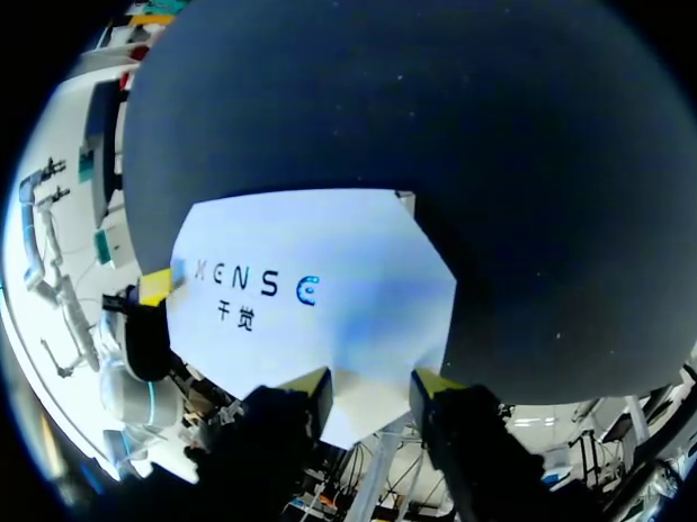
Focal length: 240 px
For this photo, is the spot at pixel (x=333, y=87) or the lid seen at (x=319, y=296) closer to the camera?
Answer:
The lid seen at (x=319, y=296).
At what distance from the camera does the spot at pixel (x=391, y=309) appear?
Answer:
11.3 cm.
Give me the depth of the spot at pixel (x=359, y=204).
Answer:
12.7 cm.
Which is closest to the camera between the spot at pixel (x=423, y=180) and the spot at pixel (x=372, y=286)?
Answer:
The spot at pixel (x=372, y=286).
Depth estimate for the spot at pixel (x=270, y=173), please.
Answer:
18.8 cm.
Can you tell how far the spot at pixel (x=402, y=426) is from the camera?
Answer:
87.4 cm.
